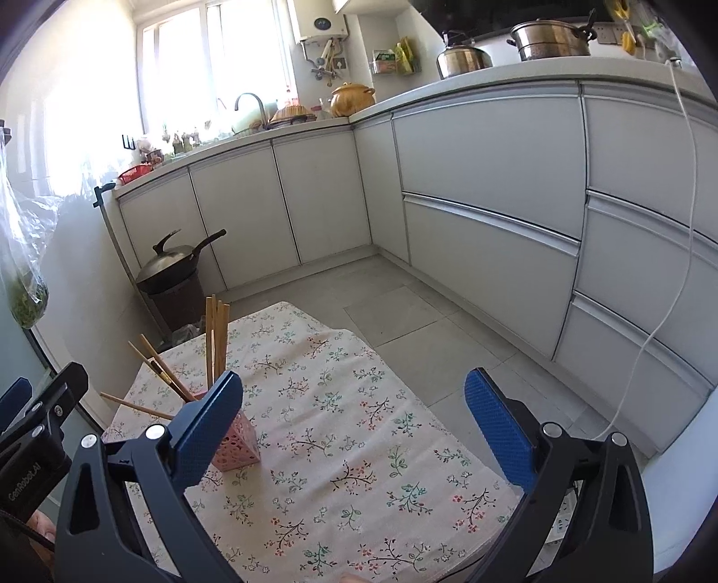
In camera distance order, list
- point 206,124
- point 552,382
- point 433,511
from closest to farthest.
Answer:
point 433,511, point 552,382, point 206,124

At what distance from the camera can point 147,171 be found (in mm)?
1021

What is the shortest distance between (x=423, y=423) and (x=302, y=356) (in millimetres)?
269

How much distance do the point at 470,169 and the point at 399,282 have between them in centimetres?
68.6

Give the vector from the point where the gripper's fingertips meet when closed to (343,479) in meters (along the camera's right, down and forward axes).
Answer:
(-0.016, 0.193, 0.164)

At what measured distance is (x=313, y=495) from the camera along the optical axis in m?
0.277

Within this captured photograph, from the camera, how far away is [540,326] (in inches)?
23.46

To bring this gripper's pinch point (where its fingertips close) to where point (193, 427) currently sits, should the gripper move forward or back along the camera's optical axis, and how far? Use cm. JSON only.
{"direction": "back", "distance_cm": 5.9}

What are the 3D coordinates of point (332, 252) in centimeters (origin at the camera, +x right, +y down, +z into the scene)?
(-11.6, -23.6, 145.4)

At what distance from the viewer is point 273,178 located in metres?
1.170

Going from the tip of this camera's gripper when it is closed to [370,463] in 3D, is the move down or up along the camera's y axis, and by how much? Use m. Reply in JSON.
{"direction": "down", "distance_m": 0.177}

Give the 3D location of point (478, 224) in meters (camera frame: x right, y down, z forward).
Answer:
(0.347, -0.202, 0.706)

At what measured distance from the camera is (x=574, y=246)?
16.98 inches

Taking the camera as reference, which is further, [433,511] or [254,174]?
[254,174]

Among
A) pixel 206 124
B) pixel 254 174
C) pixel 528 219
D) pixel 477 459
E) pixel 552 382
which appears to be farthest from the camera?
pixel 206 124

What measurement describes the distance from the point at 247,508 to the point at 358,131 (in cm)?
139.6

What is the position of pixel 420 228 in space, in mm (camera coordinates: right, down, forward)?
(249, -261, 1010)

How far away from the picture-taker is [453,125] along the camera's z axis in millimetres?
623

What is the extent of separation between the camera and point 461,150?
2.109ft

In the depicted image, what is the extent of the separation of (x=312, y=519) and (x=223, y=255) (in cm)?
123.7

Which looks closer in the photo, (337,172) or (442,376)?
(442,376)

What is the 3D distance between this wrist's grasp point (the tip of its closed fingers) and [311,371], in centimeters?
37.4

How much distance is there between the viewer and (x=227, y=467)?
0.312m

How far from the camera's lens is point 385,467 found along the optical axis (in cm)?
30.1

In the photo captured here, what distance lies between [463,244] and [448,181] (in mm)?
201

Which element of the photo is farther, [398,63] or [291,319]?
[398,63]

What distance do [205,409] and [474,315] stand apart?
981mm
